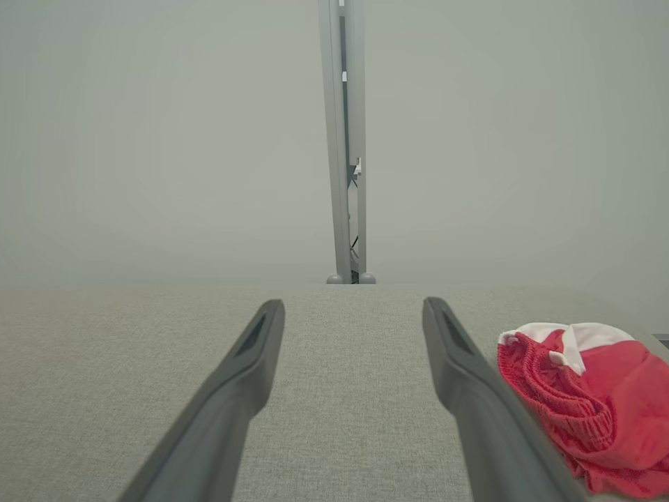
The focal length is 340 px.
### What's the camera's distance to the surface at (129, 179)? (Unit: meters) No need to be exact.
0.76m.

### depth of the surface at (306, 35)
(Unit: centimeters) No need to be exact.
63cm.

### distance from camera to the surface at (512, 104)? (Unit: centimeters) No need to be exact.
64cm.

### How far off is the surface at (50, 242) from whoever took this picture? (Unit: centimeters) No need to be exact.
83cm.

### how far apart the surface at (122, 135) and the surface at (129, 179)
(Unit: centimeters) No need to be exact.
9cm.

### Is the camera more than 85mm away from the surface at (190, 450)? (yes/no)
No.

